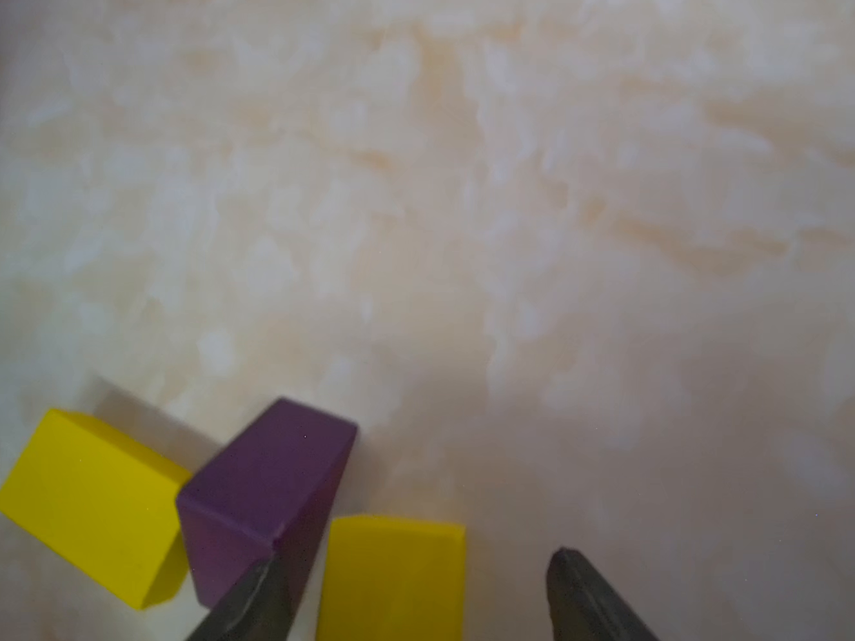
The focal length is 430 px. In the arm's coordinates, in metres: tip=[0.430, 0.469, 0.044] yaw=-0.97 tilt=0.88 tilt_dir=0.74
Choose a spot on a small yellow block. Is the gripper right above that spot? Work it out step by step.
Small yellow block: pixel (392, 589)
Where the gripper would land: (420, 581)
Gap right in the image ≈ -0.005 m
Gap up in the image ≈ -0.002 m
Image right, in the arm's axes = (cos(yaw), sin(yaw)) = (cos(-0.97), sin(-0.97)) = (0.565, -0.825)
Image up, in the arm's axes = (-sin(yaw), cos(yaw)) = (0.825, 0.565)
Move = gap right · image right + gap up · image up = -0.005 · (0.565, -0.825) + (-0.002) · (0.825, 0.565) = (-0.004, 0.003) m
Target = tip + move = (0.430, 0.469) + (-0.004, 0.003) = (0.426, 0.472) m
Length of the move = √((-0.004)² + 0.003²) = 0.005 m
Lined up (within 0.02 m)? 0.005 < 0.02, so yes
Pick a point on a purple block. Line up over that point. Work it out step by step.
Purple block: pixel (255, 503)
Where the gripper would land: (420, 581)
Gap right in the image ≈ -0.039 m
Gap up in the image ≈ 0.014 m
Image right, in the arm's axes = (cos(yaw), sin(yaw)) = (cos(-0.97), sin(-0.97)) = (0.565, -0.825)
Image up, in the arm's axes = (-sin(yaw), cos(yaw)) = (0.825, 0.565)
Move = gap right · image right + gap up · image up = -0.039 · (0.565, -0.825) + 0.014 · (0.825, 0.565) = (-0.010, 0.040) m
Target = tip + move = (0.430, 0.469) + (-0.010, 0.040) = (0.420, 0.509) m
Length of the move = √((-0.010)² + 0.040²) = 0.041 m
Lined up before the move (within 0.02 m)? 0.041 ≥ 0.02, so no
